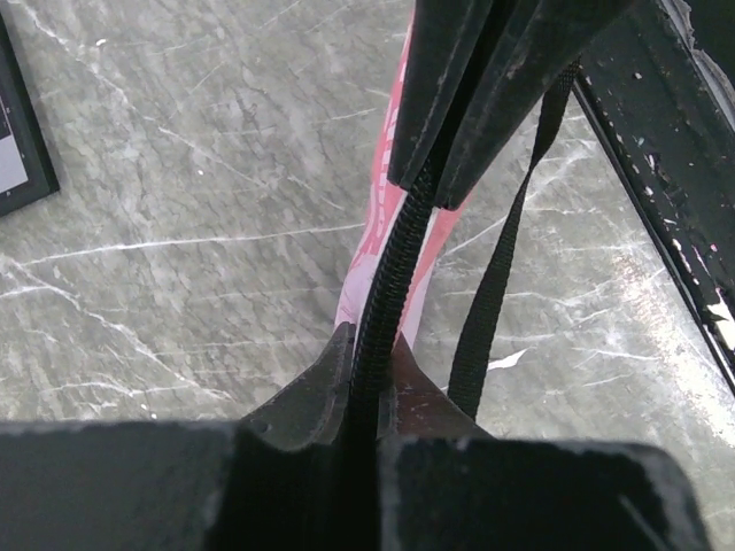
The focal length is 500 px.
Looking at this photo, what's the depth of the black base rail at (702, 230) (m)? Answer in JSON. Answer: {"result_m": 0.295}
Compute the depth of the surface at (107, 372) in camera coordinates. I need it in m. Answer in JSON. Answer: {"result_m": 0.375}
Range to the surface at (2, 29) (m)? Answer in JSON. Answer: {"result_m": 0.387}
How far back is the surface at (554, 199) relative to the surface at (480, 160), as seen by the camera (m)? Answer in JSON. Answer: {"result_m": 0.234}
